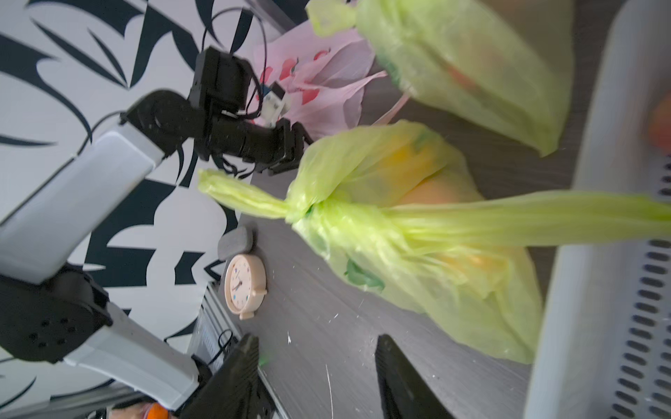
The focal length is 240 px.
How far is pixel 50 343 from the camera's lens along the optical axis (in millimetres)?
260

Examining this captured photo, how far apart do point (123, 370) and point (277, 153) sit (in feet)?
1.188

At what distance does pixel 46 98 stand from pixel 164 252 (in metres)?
0.361

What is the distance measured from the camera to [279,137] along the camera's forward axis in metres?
0.383

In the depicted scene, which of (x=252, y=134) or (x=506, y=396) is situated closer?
(x=506, y=396)

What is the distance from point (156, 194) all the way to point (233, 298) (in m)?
0.300

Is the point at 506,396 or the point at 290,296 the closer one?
the point at 506,396

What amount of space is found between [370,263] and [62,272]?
35.4cm

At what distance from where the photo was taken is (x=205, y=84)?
11.94 inches

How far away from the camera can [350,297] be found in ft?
1.224

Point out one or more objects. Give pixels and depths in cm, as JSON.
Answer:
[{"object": "knot", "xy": [303, 208], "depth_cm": 19.5}]

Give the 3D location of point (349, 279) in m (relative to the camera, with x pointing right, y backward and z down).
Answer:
(0.023, -0.205, 0.055)

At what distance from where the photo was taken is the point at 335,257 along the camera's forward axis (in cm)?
19.6

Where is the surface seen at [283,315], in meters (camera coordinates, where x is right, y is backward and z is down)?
(-0.081, -0.474, 0.196)

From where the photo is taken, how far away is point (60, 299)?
0.253 metres

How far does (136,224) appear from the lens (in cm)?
56.0

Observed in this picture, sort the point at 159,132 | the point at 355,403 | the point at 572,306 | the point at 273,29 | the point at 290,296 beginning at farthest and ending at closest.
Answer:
the point at 273,29
the point at 290,296
the point at 355,403
the point at 159,132
the point at 572,306

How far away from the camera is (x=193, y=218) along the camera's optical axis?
64.2cm
